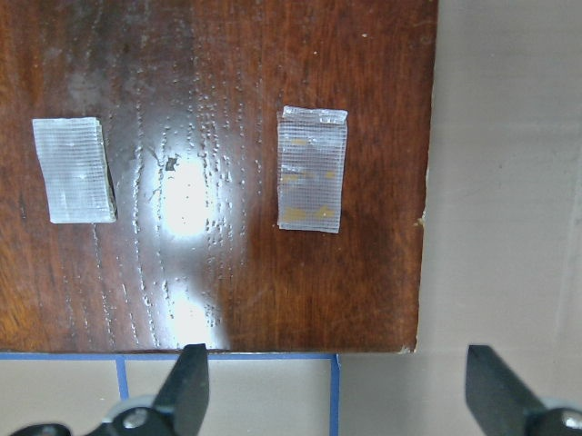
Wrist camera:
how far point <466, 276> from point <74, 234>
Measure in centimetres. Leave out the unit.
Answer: 36.2
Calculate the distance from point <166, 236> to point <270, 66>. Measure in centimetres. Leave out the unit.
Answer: 10.0
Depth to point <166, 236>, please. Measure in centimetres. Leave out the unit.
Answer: 22.0
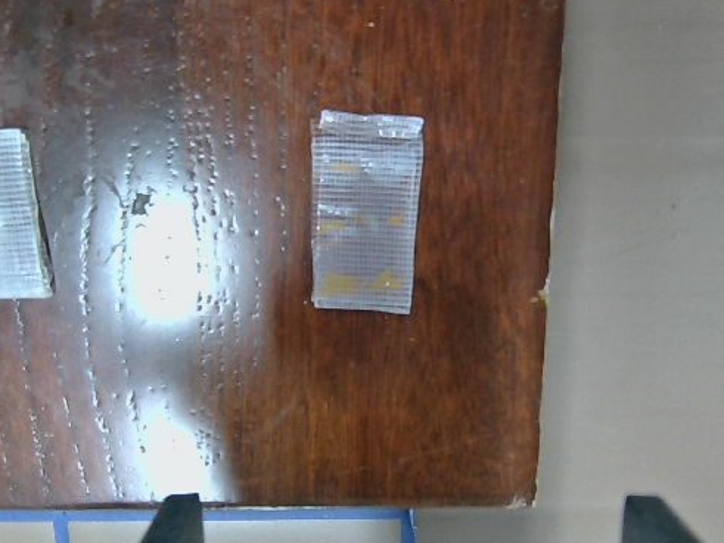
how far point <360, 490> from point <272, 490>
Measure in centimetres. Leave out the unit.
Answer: 3.0
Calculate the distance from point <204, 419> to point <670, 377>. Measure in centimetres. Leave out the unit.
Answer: 32.3
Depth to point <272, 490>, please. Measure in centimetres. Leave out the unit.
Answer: 23.4
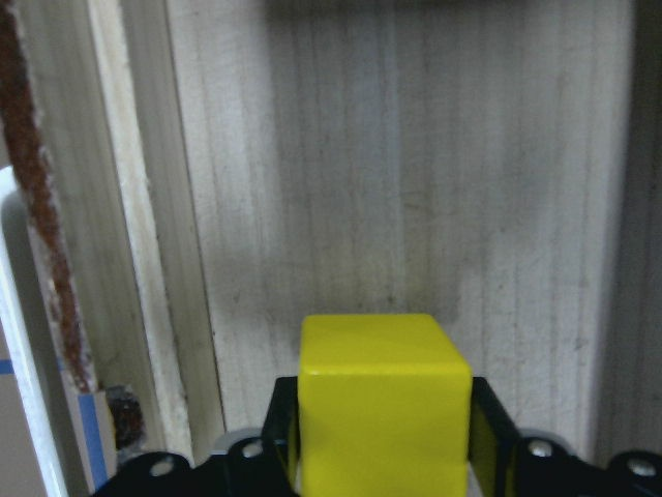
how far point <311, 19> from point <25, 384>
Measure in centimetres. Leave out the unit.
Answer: 14.9
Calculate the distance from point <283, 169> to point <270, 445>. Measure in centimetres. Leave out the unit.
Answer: 9.5
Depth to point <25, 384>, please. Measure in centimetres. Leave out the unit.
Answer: 15.1
